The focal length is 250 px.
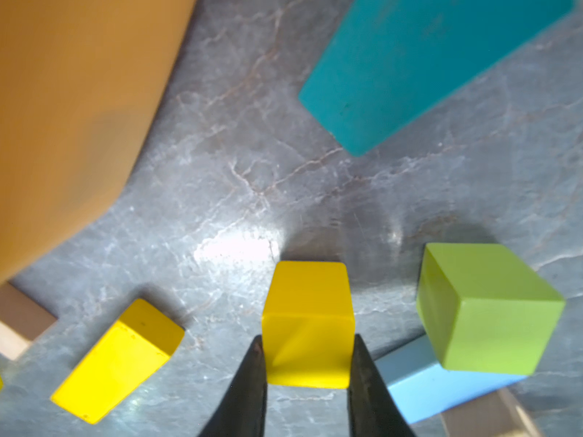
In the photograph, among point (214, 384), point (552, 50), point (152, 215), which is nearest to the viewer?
point (552, 50)

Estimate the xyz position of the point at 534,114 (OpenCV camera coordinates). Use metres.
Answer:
(0.078, -0.031, 0.074)

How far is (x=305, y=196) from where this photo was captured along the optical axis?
9.5 cm

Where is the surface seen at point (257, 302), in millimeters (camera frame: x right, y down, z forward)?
(-16, 38, 120)

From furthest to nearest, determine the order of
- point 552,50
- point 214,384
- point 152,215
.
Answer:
point 214,384 → point 152,215 → point 552,50

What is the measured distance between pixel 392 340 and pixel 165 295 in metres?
0.114

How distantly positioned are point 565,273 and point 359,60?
11.5 cm

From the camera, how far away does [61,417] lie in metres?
0.188

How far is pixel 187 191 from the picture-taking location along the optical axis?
3.97 inches

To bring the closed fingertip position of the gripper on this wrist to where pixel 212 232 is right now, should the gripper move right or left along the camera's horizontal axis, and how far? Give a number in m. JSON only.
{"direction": "left", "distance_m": 0.039}

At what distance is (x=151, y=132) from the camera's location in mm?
93

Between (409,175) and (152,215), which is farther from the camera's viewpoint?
(152,215)

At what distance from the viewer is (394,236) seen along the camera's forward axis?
97 millimetres

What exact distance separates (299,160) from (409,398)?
0.112 metres

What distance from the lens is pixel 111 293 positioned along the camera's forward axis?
130 millimetres

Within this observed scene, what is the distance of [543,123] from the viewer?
0.244 feet

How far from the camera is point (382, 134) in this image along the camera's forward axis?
0.235 feet

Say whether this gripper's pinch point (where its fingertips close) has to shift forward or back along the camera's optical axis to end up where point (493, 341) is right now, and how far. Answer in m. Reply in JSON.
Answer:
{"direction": "back", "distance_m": 0.021}

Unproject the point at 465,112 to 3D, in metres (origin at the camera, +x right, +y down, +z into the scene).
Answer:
(0.057, -0.032, 0.076)

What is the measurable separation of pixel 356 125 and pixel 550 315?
0.254 ft

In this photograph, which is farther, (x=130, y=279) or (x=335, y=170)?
(x=130, y=279)

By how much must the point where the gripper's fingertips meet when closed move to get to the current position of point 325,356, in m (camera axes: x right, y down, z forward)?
(0.006, -0.005, -0.013)

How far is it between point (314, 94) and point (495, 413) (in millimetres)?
139

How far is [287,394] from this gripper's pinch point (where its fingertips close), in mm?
69

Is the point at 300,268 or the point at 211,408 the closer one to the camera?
the point at 300,268

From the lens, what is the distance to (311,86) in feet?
0.240

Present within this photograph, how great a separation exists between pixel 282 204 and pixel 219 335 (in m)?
0.080
